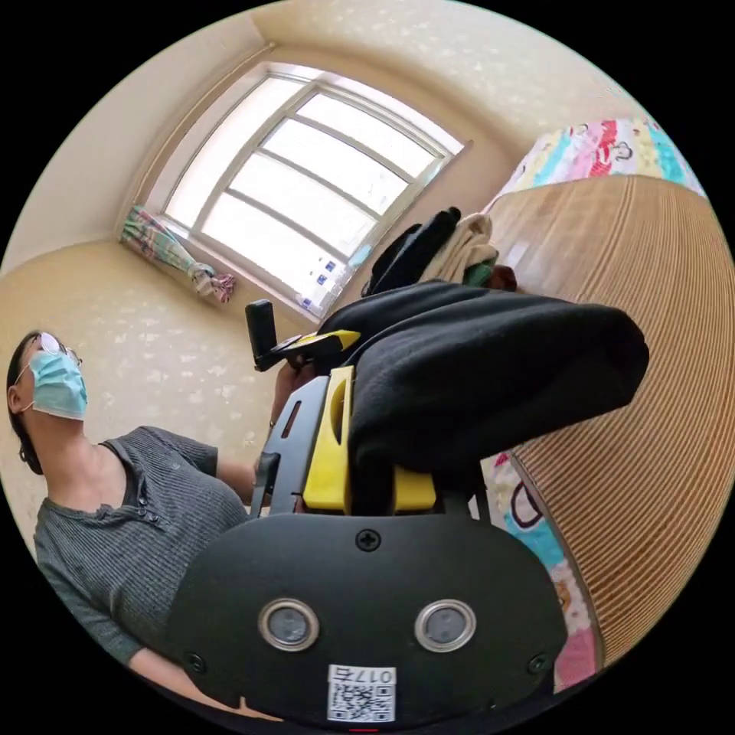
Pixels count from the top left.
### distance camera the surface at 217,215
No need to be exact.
124 cm

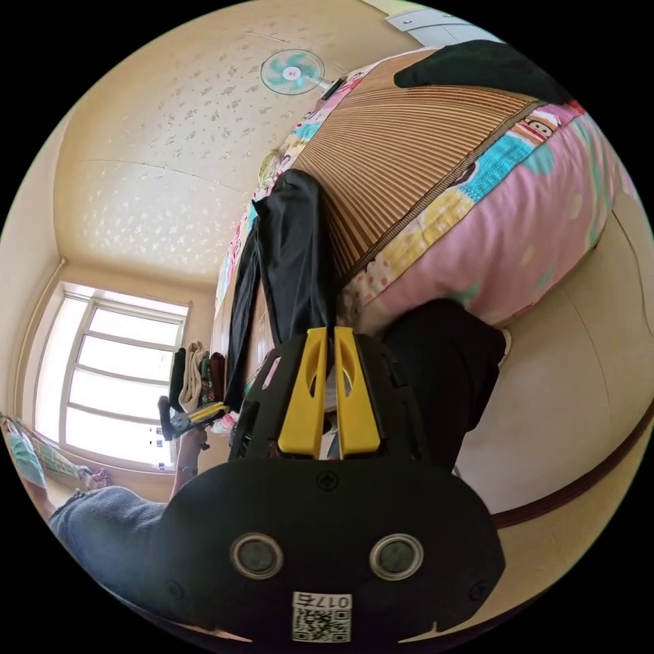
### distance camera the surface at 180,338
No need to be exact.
176 cm

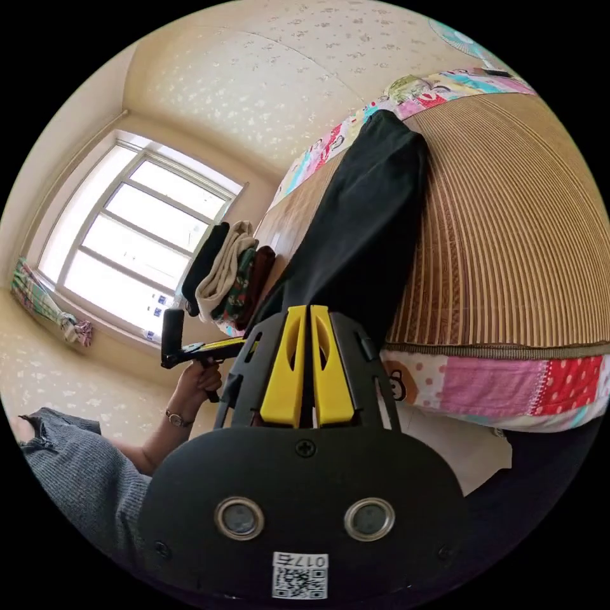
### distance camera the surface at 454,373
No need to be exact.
14 cm

